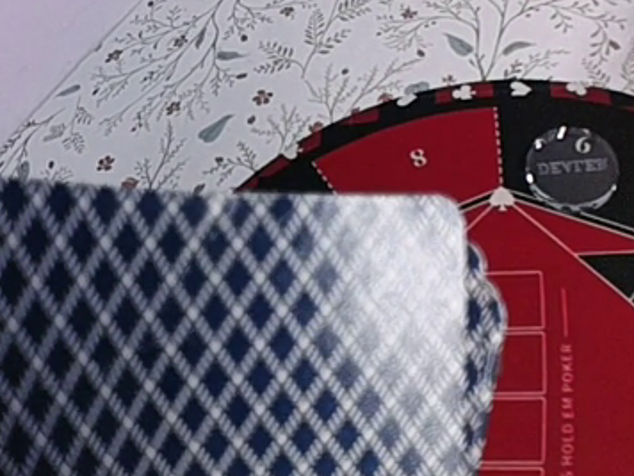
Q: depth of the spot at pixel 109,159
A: ~48.2 cm
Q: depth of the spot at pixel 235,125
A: ~46.2 cm
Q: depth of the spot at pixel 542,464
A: ~28.4 cm
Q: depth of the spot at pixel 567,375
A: ~30.3 cm
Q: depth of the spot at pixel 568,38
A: ~42.4 cm
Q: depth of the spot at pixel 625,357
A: ~29.8 cm
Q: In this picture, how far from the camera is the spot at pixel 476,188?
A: ~37.7 cm
